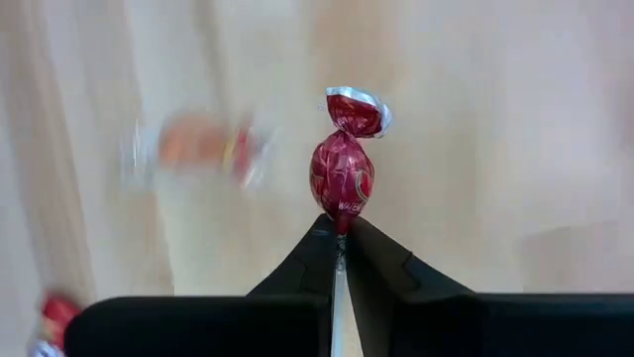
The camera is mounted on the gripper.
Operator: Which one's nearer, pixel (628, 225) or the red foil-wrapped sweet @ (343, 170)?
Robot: red foil-wrapped sweet @ (343, 170)
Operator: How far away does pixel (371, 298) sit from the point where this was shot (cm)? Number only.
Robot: 7.5
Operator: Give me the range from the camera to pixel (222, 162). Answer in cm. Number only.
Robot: 15.9
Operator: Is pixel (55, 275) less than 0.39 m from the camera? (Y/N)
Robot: Y
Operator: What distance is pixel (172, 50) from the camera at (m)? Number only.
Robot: 0.160
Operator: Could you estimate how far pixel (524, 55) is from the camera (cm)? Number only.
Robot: 14.6
